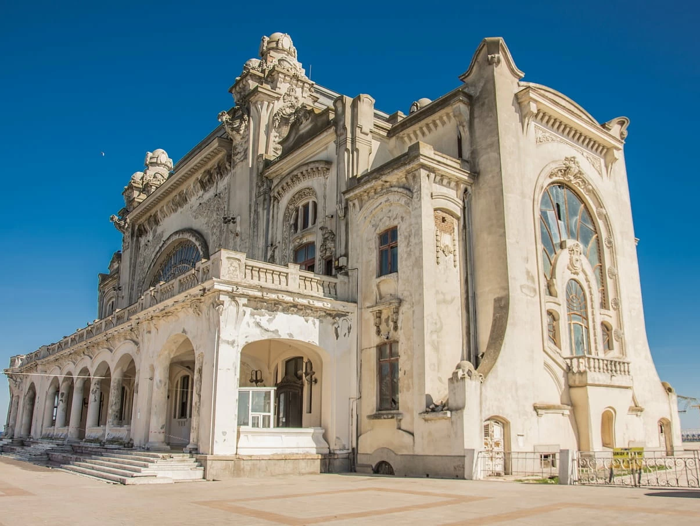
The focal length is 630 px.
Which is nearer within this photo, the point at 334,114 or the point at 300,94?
the point at 334,114

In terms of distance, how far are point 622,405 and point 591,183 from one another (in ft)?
30.8

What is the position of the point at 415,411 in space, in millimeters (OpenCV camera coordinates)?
(2024, 4557, 19489)

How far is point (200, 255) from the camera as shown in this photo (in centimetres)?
3570

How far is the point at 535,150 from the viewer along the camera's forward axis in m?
24.1

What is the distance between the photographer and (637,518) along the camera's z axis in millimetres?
9635

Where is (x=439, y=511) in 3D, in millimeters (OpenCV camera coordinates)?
(1517, 4211, 10722)

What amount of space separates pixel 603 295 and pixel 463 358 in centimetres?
858

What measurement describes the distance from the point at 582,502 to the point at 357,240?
13460 mm

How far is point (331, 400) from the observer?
2162cm

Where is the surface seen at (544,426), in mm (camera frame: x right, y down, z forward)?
(6202, 5226, 20218)

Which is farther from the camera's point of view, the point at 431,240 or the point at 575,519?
the point at 431,240

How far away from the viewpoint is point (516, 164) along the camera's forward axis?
888 inches

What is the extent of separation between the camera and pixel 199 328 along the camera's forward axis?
68.5 feet

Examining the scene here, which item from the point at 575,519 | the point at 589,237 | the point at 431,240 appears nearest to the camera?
the point at 575,519

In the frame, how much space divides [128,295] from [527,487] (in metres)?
36.3

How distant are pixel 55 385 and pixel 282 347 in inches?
809

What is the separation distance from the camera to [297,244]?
2740 centimetres

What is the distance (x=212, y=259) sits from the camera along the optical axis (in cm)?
2041

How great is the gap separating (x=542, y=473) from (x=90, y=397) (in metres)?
22.0

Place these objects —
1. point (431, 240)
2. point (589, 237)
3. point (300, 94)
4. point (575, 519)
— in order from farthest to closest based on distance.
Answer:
point (300, 94), point (589, 237), point (431, 240), point (575, 519)

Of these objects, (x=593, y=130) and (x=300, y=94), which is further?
(x=300, y=94)

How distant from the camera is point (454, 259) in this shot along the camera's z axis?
21414 mm
